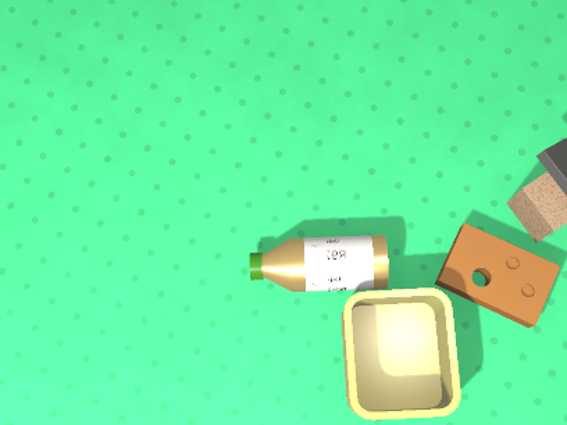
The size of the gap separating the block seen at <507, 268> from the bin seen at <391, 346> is 1.7 cm.
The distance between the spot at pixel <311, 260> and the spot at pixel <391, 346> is 13.4 cm.
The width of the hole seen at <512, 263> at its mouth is 1.4 cm.
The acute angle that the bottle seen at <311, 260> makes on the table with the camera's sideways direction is 2°.
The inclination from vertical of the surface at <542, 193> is 90°.
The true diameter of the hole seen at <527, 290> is 1.4 cm.
